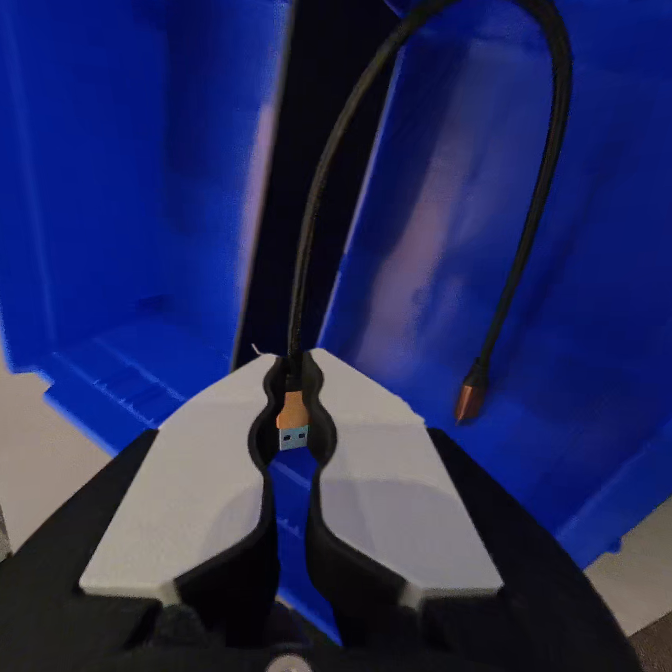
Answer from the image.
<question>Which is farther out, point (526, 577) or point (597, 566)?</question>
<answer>point (597, 566)</answer>
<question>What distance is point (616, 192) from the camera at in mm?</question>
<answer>165</answer>
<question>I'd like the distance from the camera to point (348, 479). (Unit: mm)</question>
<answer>79</answer>
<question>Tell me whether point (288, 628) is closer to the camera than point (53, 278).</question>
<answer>No.</answer>
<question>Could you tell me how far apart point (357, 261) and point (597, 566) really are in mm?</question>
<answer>187</answer>
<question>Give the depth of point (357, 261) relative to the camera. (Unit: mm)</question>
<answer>217</answer>
